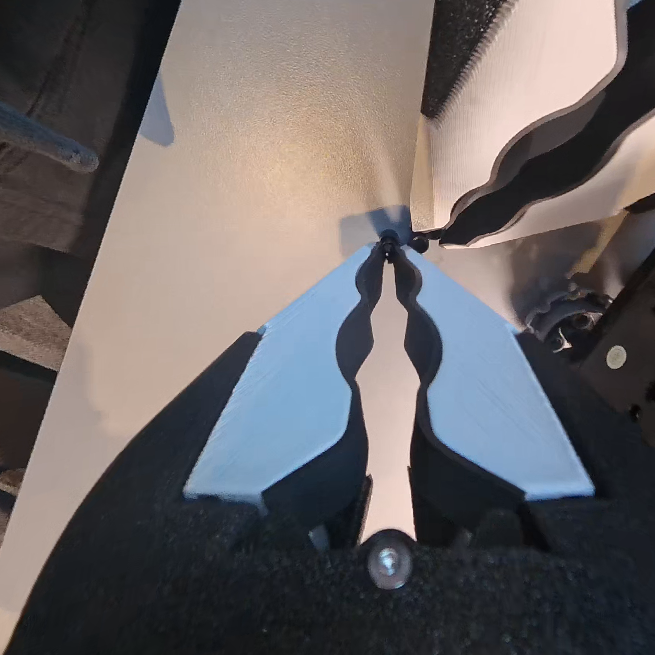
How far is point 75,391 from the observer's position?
0.220 meters

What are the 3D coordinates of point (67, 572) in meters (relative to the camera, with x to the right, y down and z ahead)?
(-0.032, 0.031, 0.064)

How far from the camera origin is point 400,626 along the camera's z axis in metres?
0.049

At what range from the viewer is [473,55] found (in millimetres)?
73

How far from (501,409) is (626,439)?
0.069 ft

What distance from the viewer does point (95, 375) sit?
21.4 cm

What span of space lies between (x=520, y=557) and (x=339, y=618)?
2.3 cm

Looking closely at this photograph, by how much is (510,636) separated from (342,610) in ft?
0.061

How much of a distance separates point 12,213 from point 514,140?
6.53 inches

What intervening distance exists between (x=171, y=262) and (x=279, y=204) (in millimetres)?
52

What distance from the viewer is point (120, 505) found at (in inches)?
2.76

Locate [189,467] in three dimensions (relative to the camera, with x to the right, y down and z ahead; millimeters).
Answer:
(-20, 21, 74)

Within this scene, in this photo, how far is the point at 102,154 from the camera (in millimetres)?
161

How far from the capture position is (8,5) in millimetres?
97

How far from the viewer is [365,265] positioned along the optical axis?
0.395ft

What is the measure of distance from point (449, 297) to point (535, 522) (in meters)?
0.057

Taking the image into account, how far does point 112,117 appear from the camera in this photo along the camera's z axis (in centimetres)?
15.2

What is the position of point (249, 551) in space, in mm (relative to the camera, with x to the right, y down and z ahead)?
(-10, 31, 65)
